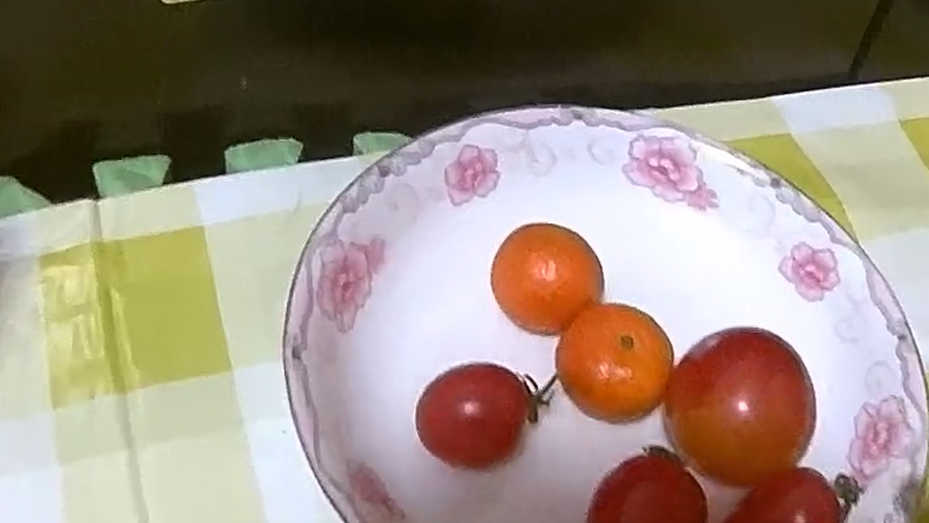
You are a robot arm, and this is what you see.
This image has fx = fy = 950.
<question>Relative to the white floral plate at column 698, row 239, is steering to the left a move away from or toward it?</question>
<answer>away from</answer>
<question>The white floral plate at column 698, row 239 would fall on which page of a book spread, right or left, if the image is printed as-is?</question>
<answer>right</answer>
